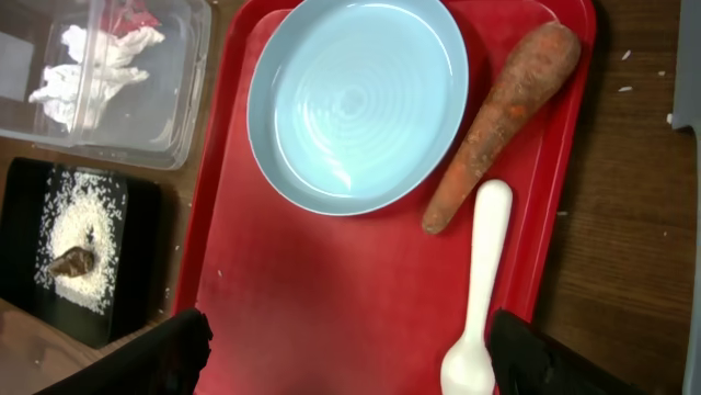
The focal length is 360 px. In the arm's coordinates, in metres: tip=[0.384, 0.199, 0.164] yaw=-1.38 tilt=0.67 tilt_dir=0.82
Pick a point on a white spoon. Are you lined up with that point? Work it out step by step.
White spoon: at (480, 286)
Spot straight below the gripper: (448, 268)
Offset right in the picture ≈ 0.021 m
Offset up in the picture ≈ -0.009 m
Picture right, in the arm's axes = (cos(yaw), sin(yaw)) = (cos(-1.38), sin(-1.38)) = (0.190, -0.982)
Picture up, in the arm's axes = (-sin(yaw), cos(yaw)) = (0.982, 0.190)
Move = offset right * picture right + offset up * picture up = 0.021 * (0.190, -0.982) + (-0.009) * (0.982, 0.190) = (-0.005, -0.022) m
Target = tip + move = (0.384, 0.199) + (-0.005, -0.022) = (0.379, 0.177) m
Length of the move = sqrt((-0.005)^2 + (-0.022)^2) = 0.023 m
Lined up (within 0.02 m)? 0.023 >= 0.02, so no
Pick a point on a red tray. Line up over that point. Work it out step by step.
Red tray: at (274, 296)
Spot straight below the gripper: (448, 268)
Offset right in the picture ≈ -0.151 m
Offset up in the picture ≈ -0.032 m
Picture right, in the arm's axes = (cos(yaw), sin(yaw)) = (cos(-1.38), sin(-1.38)) = (0.190, -0.982)
Picture up, in the arm's axes = (-sin(yaw), cos(yaw)) = (0.982, 0.190)
Move = offset right * picture right + offset up * picture up = -0.151 * (0.190, -0.982) + (-0.032) * (0.982, 0.190) = (-0.060, 0.142) m
Target = tip + move = (0.384, 0.199) + (-0.060, 0.142) = (0.324, 0.341) m
Length of the move = sqrt((-0.060)^2 + 0.142^2) = 0.154 m
Already lined up (within 0.02 m)? 0.154 >= 0.02, so no
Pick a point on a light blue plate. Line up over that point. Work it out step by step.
Light blue plate: at (358, 104)
Spot straight below the gripper: (448, 268)
Offset right in the picture ≈ -0.067 m
Offset up in the picture ≈ 0.126 m
Picture right, in the arm's axes = (cos(yaw), sin(yaw)) = (cos(-1.38), sin(-1.38)) = (0.190, -0.982)
Picture up, in the arm's axes = (-sin(yaw), cos(yaw)) = (0.982, 0.190)
Move = offset right * picture right + offset up * picture up = -0.067 * (0.190, -0.982) + 0.126 * (0.982, 0.190) = (0.111, 0.090) m
Target = tip + move = (0.384, 0.199) + (0.111, 0.090) = (0.495, 0.289) m
Length of the move = sqrt(0.111^2 + 0.090^2) = 0.143 m
Already lined up (within 0.02 m)? 0.143 >= 0.02, so no
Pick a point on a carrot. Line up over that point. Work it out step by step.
Carrot: at (504, 121)
Spot straight below the gripper: (448, 268)
Offset right in the picture ≈ 0.038 m
Offset up in the picture ≈ 0.092 m
Picture right, in the arm's axes = (cos(yaw), sin(yaw)) = (cos(-1.38), sin(-1.38)) = (0.190, -0.982)
Picture up, in the arm's axes = (-sin(yaw), cos(yaw)) = (0.982, 0.190)
Move = offset right * picture right + offset up * picture up = 0.038 * (0.190, -0.982) + 0.092 * (0.982, 0.190) = (0.098, -0.020) m
Target = tip + move = (0.384, 0.199) + (0.098, -0.020) = (0.482, 0.179) m
Length of the move = sqrt(0.098^2 + (-0.020)^2) = 0.100 m
Already lined up (within 0.02 m)? 0.100 >= 0.02, so no
